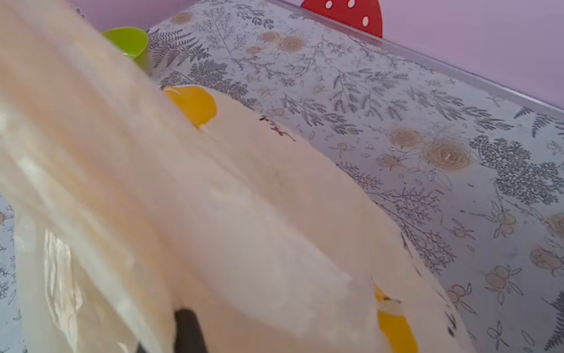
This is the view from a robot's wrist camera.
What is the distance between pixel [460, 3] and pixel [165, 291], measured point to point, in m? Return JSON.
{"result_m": 0.573}
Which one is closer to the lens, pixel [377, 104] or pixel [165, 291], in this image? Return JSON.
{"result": "pixel [165, 291]"}
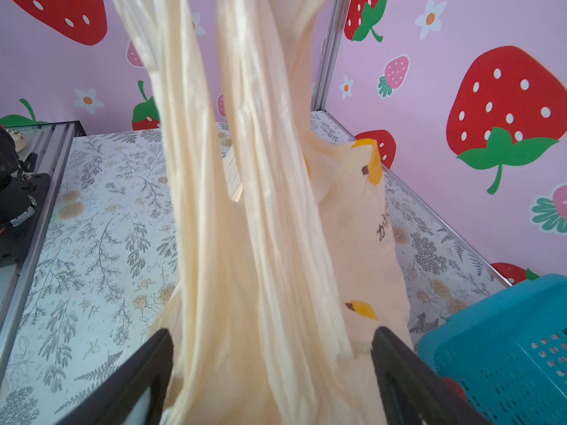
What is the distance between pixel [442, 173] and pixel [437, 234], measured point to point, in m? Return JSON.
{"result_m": 0.132}
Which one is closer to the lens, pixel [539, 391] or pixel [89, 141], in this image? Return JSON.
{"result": "pixel [539, 391]"}
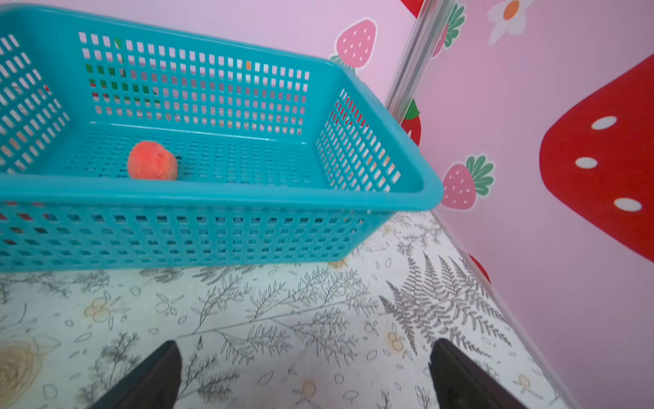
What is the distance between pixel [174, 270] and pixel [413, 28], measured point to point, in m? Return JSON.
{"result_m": 0.481}
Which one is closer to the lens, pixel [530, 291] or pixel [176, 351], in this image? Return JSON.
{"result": "pixel [176, 351]"}
